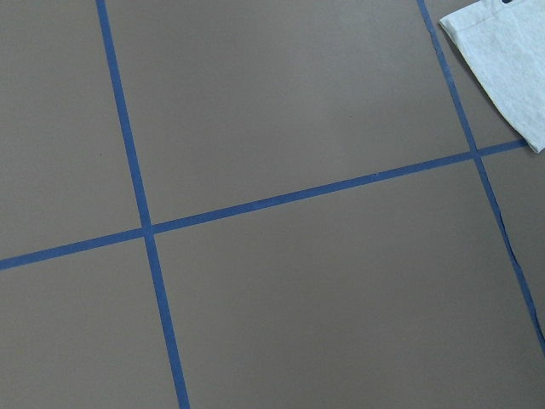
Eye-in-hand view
* **the surface at column 208, row 290 camera depth:** 41.8 centimetres
* **depth of the surface at column 77, row 54:** 44.9 centimetres
* **the surface at column 48, row 360 range from camera:** 38.6 centimetres
* **camera range to the surface at column 465, row 146:** 49.4 centimetres
